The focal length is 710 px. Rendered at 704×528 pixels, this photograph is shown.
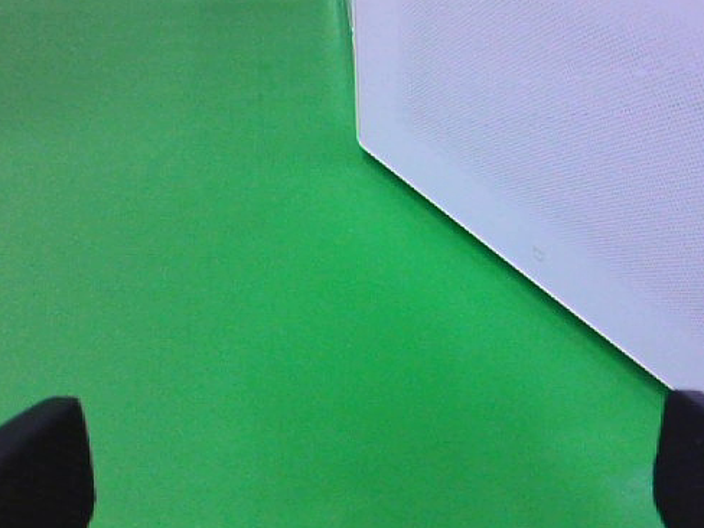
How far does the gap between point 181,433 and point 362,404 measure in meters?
0.104

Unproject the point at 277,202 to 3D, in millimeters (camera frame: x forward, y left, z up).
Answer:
(520, 54, 45)

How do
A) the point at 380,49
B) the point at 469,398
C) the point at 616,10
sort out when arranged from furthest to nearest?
1. the point at 380,49
2. the point at 469,398
3. the point at 616,10

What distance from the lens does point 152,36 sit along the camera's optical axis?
25.91 inches

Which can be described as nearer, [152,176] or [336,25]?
[152,176]

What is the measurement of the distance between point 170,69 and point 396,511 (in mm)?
429

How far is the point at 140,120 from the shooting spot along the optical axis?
0.583 metres

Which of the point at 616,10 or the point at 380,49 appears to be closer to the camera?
the point at 616,10

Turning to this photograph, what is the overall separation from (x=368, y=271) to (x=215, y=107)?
21.5 centimetres

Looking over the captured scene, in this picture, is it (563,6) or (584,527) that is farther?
(584,527)

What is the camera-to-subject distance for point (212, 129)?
57.3 centimetres

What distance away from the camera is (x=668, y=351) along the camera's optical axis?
385mm

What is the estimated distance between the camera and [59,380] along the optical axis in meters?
0.434

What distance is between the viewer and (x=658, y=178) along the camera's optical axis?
328 millimetres

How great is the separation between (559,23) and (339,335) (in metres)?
0.221

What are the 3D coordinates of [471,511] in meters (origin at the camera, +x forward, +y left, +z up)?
(0.374, -0.062, -0.130)

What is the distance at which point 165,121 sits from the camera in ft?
1.910

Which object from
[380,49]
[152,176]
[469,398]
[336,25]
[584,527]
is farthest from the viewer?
[336,25]

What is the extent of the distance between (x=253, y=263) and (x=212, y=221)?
0.050 meters

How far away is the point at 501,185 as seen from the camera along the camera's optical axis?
42.7cm

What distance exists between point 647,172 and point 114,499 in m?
0.318

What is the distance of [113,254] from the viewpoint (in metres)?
0.495

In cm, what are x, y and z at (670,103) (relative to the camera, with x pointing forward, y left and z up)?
(30.1, -13.6, 6.9)
